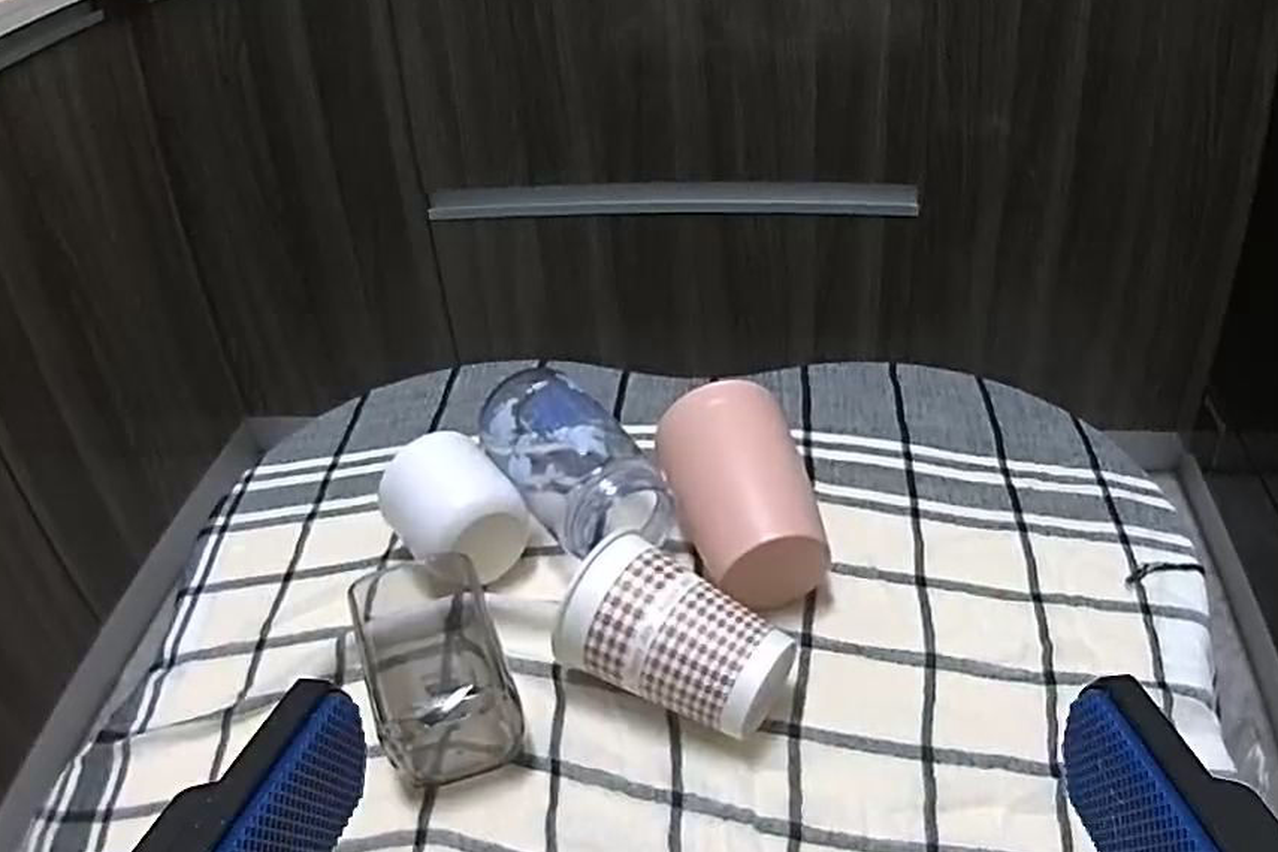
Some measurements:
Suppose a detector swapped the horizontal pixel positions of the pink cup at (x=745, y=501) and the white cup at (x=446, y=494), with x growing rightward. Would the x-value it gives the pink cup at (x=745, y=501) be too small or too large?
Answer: too small
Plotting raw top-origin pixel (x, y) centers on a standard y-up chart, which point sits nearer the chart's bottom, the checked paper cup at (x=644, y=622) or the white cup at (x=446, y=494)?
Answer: the white cup
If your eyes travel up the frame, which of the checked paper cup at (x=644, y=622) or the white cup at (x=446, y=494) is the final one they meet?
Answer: the white cup
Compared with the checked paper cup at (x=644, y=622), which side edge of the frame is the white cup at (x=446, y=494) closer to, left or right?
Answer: left
